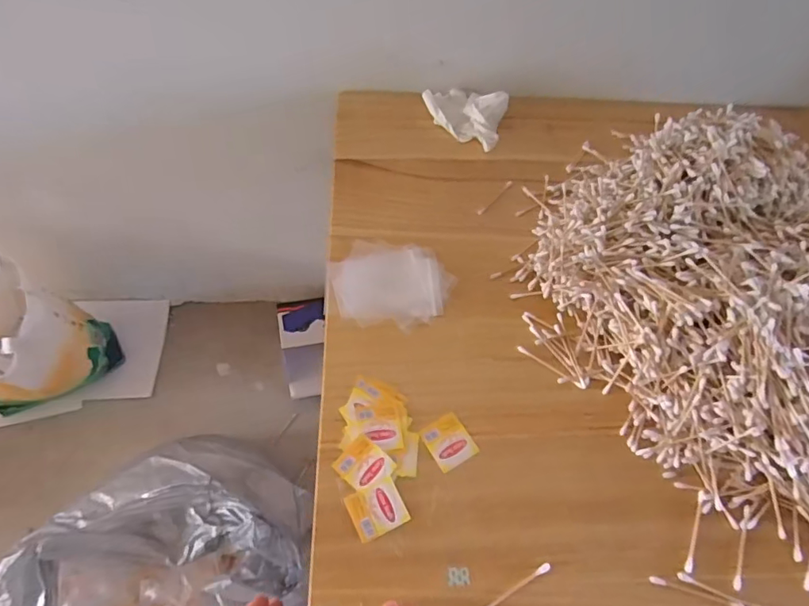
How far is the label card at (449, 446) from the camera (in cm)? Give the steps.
Opposite edges: (434, 421), (462, 463)
Actual size ≈ 4.8 cm
Size in the image = √((462 - 434)² + (463 - 421)²) = 50 px
Focal length ≈ 520 px
Distance from the camera = focal length × actual size / size in the image = 520 × 4.8 / 50 = 49.9 cm
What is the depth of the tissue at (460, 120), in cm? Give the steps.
Opposite edges: (421, 97), (509, 97)
Actual size ≈ 12.4 cm
Size in the image = 509 - 421 = 88 px
Distance from the camera = focal length × actual size / size in the image = 520 × 12.4 / 88 = 73.3 cm
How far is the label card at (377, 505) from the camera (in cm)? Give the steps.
Opposite edges: (351, 521), (402, 498)
Actual size ≈ 4.8 cm
Size in the image = √((402 - 351)² + (521 - 498)²) = 56 px
Distance from the camera = focal length × actual size / size in the image = 520 × 4.8 / 56 = 44.6 cm
